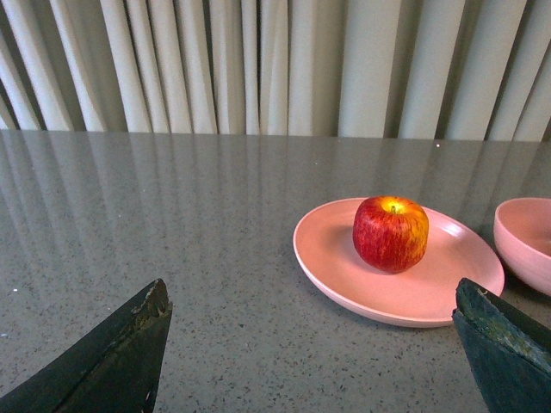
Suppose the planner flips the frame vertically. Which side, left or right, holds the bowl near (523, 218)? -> Right.
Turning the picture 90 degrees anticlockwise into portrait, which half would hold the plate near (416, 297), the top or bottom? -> Top.
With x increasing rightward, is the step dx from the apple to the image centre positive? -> No.
